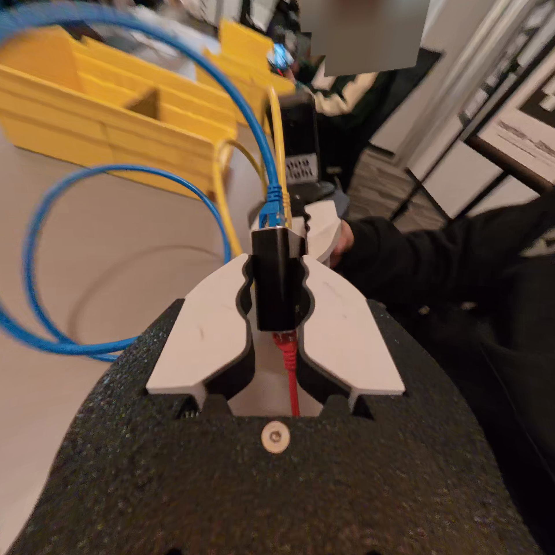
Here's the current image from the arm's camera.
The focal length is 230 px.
sensor-to-surface at (185, 292) distance: 27.3 cm.
Distance (the surface at (185, 292), the pale table near (105, 240)): 11.9 cm.
lens-to-pale table near (105, 240) distance: 28.2 cm.
dist the black switch near (274, 288) to the surface at (422, 362): 7.1 cm.
est. distance the surface at (269, 283) to the surface at (447, 355): 32.3 cm.
the surface at (550, 547)–the surface at (475, 472) distance: 33.7 cm.
